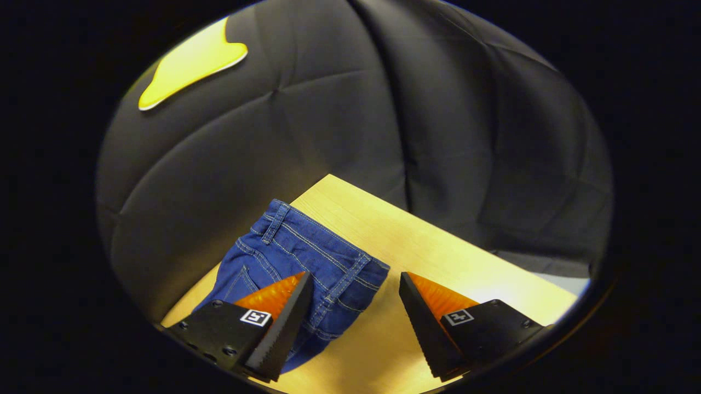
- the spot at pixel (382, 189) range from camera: 46.9 centimeters
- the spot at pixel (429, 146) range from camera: 39.4 centimeters
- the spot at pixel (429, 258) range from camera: 18.9 centimeters
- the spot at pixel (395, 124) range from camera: 39.0 centimeters
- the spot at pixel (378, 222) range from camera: 26.0 centimeters
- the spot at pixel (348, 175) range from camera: 39.2 centimeters
